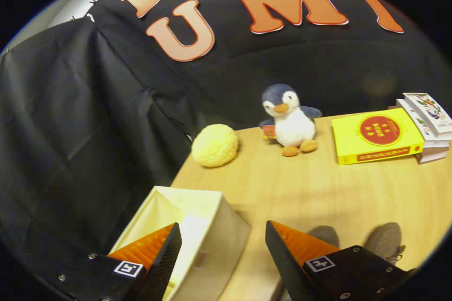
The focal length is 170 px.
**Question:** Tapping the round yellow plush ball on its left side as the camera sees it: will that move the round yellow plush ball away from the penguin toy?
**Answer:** no

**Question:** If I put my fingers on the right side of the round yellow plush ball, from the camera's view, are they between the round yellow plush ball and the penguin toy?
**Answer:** yes

